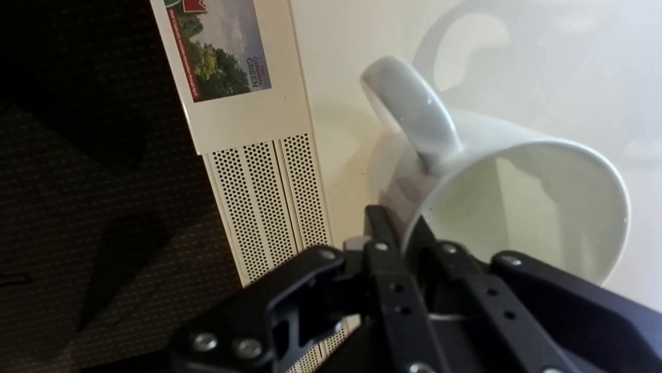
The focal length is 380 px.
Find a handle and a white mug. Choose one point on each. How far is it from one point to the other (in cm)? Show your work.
Handle: pixel (399, 91), depth ≈ 13.7 cm
White mug: pixel (511, 188), depth ≈ 20.2 cm
Difference in the image plane ≈ 7.9 cm
Depth difference = 20.2 - 13.7 = 6.5 cm
Straight-line distance = √(difference in the image plane² + depth difference²) = √(7.9² + 6.5²) = 10.2 cm
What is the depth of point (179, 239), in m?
1.130
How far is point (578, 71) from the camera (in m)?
0.223
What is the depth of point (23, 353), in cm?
119.6
